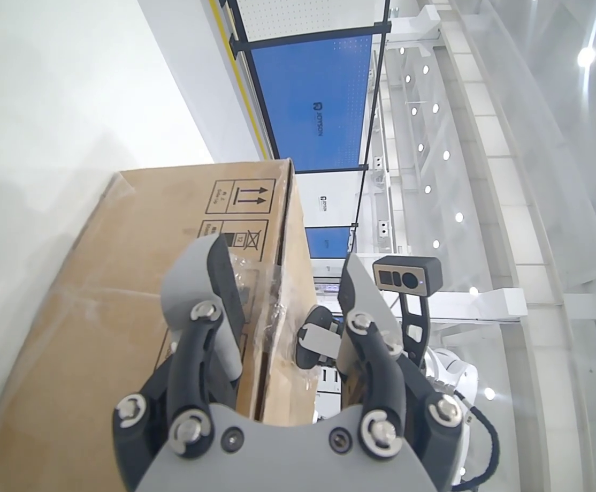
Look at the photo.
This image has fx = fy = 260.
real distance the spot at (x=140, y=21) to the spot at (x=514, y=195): 8.27 metres.
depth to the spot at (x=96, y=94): 0.20 metres.
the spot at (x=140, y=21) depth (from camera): 0.25 metres.
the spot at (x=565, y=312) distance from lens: 5.39 metres.
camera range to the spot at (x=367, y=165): 3.04 metres.
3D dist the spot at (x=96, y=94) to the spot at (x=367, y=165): 3.11 metres.
